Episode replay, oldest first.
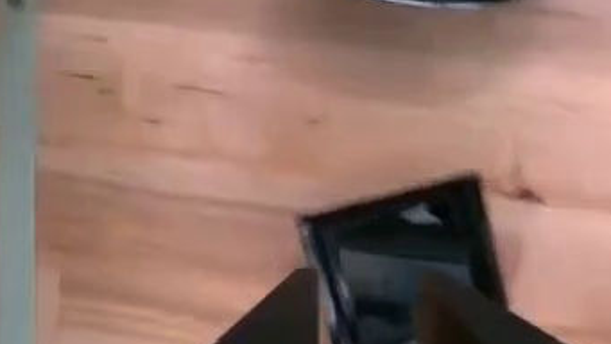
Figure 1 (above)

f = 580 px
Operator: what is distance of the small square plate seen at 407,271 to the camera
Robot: Around 20.4 centimeters
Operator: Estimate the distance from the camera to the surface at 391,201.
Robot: Around 20.0 centimeters
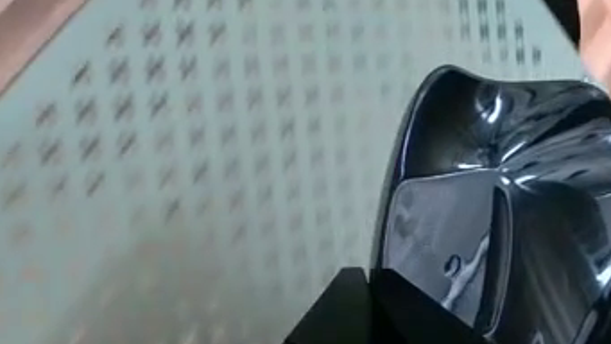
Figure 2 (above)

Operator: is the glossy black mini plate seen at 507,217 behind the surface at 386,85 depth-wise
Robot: No
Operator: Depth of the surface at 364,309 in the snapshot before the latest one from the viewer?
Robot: Around 20.7 centimeters
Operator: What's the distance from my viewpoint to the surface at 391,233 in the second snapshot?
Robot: Around 11.3 centimeters
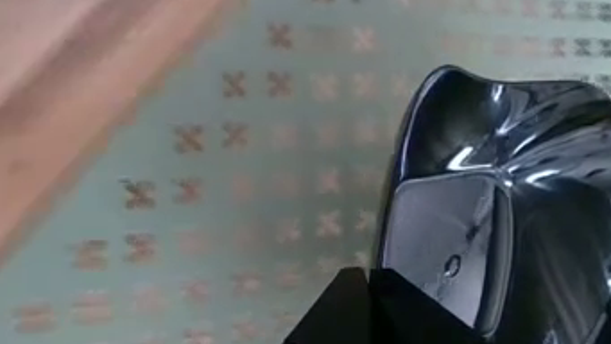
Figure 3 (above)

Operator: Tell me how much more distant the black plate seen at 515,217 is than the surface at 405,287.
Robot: Around 3.3 centimeters
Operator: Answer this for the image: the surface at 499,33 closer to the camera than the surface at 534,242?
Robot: No
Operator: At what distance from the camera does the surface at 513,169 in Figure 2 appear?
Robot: Around 12.7 centimeters
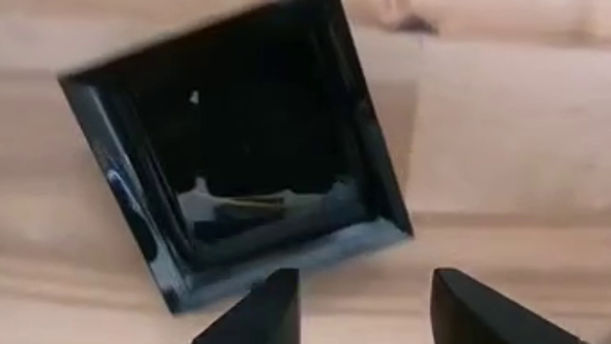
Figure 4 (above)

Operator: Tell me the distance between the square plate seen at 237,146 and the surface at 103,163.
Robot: Around 3.1 centimeters
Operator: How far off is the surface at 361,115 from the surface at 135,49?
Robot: Around 5.4 centimeters
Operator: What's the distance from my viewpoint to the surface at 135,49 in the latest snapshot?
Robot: Around 13.1 centimeters
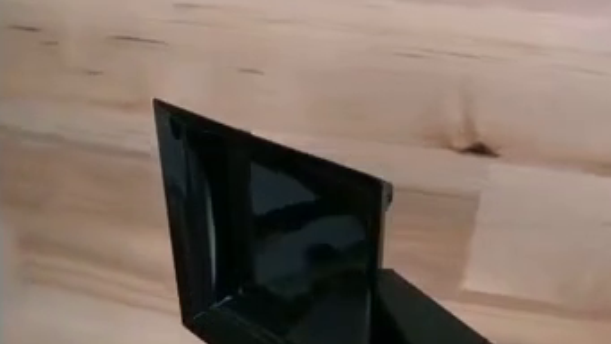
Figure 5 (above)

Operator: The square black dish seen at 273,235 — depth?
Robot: Around 12.9 centimeters
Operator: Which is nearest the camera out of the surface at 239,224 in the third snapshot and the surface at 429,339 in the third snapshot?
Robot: The surface at 429,339 in the third snapshot
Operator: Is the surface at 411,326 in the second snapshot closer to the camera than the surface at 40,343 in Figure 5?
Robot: Yes
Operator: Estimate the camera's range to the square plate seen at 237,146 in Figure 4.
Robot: Around 14.3 centimeters
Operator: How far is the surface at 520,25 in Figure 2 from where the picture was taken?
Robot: Around 27.1 centimeters
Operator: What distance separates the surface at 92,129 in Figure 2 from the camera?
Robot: Around 17.9 centimeters
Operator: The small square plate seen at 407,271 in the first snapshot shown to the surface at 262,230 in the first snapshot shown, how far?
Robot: Around 5.4 centimeters
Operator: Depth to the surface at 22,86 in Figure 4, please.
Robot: Around 14.3 centimeters
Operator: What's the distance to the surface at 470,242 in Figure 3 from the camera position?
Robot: Around 12.2 centimeters
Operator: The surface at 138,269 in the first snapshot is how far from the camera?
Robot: Around 22.1 centimeters
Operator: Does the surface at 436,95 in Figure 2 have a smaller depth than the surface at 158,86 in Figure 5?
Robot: Yes
